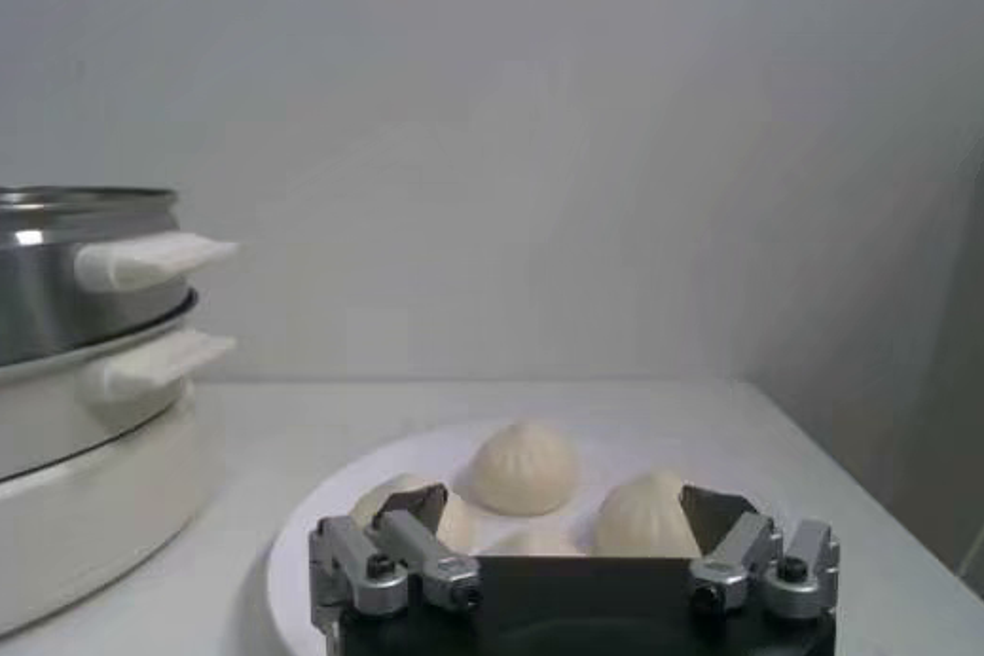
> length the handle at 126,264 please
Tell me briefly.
Estimated 8.5 cm.
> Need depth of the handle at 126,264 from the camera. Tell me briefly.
30.2 cm or so.
